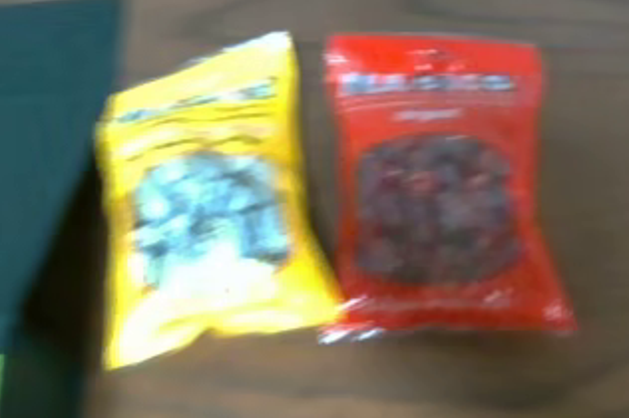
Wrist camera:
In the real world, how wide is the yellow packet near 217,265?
About 10.2 centimeters, judging by the image.
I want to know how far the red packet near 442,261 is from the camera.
Around 29.8 centimeters.
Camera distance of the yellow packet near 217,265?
It's roughly 30.7 centimeters from the lens.
